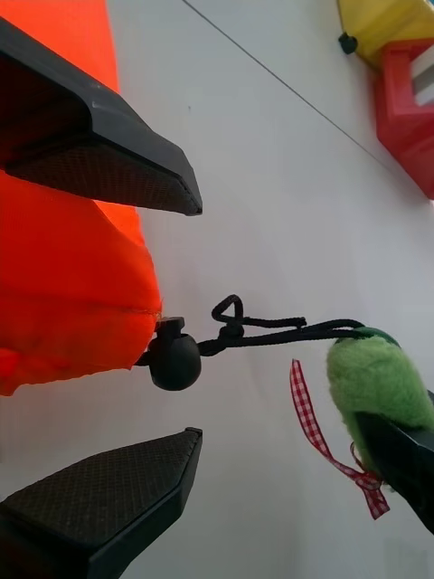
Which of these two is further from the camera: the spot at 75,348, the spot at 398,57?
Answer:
The spot at 398,57
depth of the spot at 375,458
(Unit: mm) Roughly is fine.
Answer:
119 mm
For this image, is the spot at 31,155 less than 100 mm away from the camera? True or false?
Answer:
True
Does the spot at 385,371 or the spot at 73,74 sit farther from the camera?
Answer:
The spot at 385,371
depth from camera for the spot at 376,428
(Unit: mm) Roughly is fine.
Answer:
115 mm
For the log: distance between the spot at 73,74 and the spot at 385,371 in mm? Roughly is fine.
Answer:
109 mm
